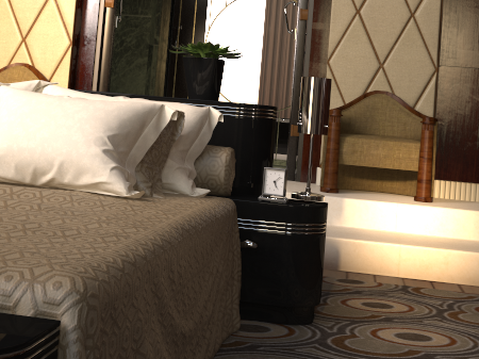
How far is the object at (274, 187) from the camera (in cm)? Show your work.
Opposite edges: (272, 167), (272, 202)
Real size ~ 10.7 cm
Size in pixels = 202 - 167 = 35 px
Focal length ~ 940 px
Depth = focal length * real size / size in pixels = 940 * 10.7 / 35 = 287.4 cm
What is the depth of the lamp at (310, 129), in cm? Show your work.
Opposite edges: (318, 77), (307, 201)
Real size ~ 39.5 cm
Size in pixels = sqrt((318 - 307)**2 + (201 - 77)**2) = 124 px
Depth = focal length * real size / size in pixels = 940 * 39.5 / 124 = 299.4 cm
